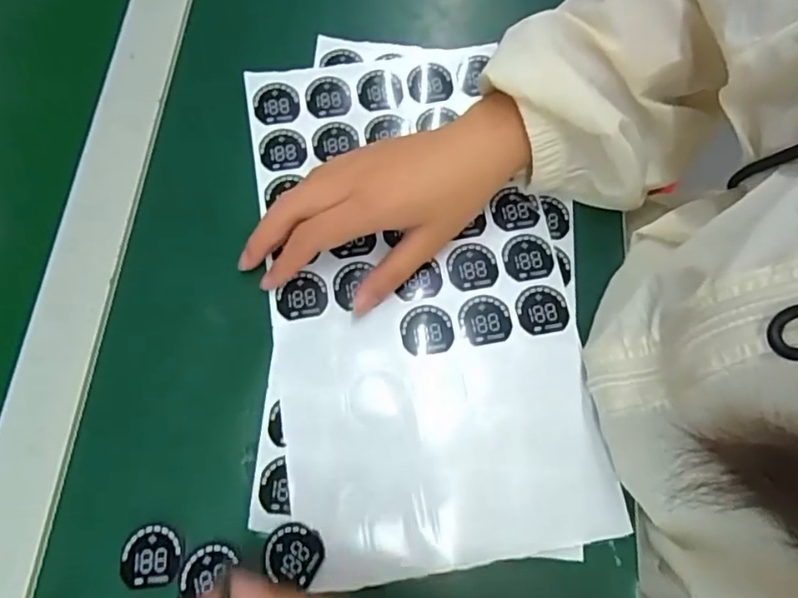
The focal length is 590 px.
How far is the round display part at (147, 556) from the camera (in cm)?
29.4
